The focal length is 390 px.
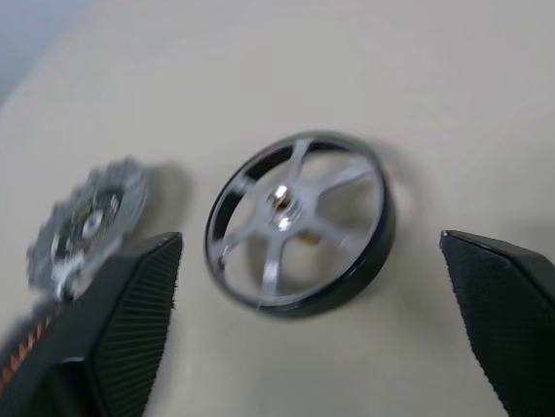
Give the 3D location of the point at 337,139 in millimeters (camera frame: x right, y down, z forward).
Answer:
(26, -30, 168)

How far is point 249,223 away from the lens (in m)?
0.167

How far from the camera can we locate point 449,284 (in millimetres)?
129

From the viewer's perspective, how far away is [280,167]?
0.188 metres

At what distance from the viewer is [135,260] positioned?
74 mm

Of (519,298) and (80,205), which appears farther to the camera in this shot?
(80,205)

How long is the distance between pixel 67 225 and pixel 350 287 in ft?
0.667

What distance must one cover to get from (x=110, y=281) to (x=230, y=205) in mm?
113

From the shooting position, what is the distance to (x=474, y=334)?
87 mm

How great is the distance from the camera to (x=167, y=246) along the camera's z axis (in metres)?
0.090

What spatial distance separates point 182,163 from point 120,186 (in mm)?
43

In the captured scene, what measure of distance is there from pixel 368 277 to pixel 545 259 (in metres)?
0.062

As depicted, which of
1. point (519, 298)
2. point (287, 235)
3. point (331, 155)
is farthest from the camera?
point (331, 155)

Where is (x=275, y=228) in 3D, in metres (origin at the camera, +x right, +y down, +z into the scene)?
(-0.001, 0.008, 0.158)

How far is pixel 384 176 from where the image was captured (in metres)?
0.147

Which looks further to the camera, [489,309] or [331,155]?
[331,155]

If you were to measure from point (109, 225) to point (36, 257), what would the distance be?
63 millimetres

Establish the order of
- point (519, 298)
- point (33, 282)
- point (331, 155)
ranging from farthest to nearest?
1. point (33, 282)
2. point (331, 155)
3. point (519, 298)

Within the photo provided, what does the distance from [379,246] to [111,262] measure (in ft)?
0.294

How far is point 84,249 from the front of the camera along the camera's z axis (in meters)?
0.226

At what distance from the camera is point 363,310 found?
144 mm

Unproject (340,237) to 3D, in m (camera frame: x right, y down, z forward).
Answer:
(0.023, 0.011, 0.141)

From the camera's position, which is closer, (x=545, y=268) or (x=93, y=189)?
(x=545, y=268)
